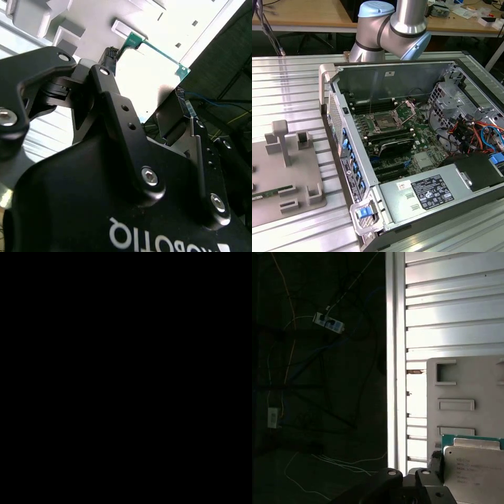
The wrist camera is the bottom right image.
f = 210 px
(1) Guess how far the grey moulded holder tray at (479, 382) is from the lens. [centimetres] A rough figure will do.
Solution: Its depth is about 33 cm.
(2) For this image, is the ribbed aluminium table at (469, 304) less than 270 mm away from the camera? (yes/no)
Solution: No
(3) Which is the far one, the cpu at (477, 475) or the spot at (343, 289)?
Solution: The spot at (343, 289), it's more distant.
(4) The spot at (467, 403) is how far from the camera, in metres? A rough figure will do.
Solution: About 0.34 m from the camera.
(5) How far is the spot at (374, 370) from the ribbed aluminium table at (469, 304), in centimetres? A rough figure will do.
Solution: It comes to 83 cm.
